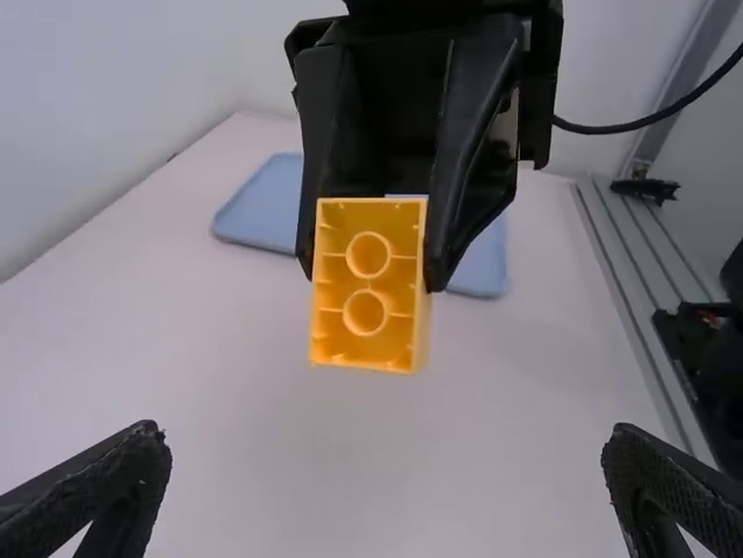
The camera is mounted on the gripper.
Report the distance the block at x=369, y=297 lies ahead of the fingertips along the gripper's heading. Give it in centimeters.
4.0 centimeters
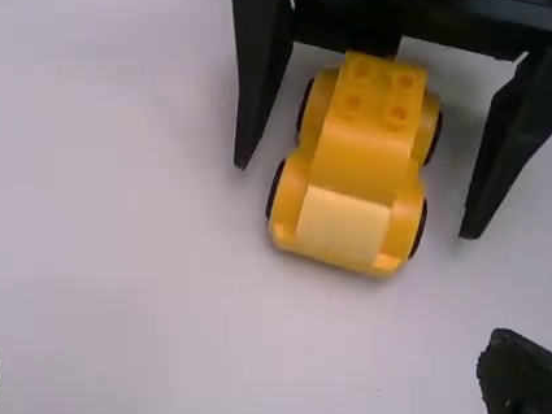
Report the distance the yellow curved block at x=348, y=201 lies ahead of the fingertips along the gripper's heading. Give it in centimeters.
9.7 centimeters
